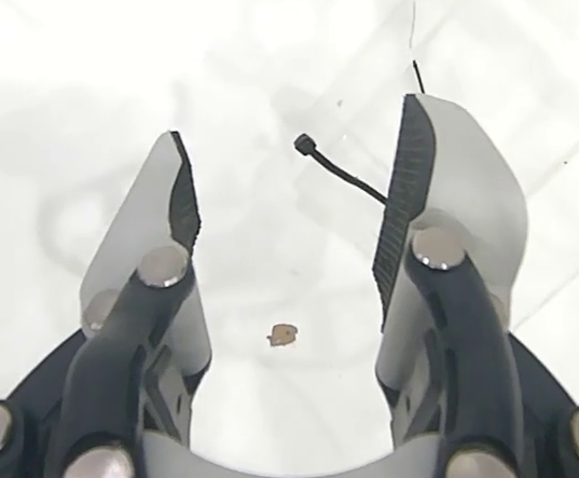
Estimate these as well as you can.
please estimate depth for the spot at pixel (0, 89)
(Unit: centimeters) That's 18.5 centimeters.
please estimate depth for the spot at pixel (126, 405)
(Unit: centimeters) Around 7.0 centimeters.
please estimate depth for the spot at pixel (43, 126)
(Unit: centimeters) About 19.3 centimeters.
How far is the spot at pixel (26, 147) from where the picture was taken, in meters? Depth: 0.197 meters.
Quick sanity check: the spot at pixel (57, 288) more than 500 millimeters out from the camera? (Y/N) N
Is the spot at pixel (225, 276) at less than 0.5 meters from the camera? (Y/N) Y
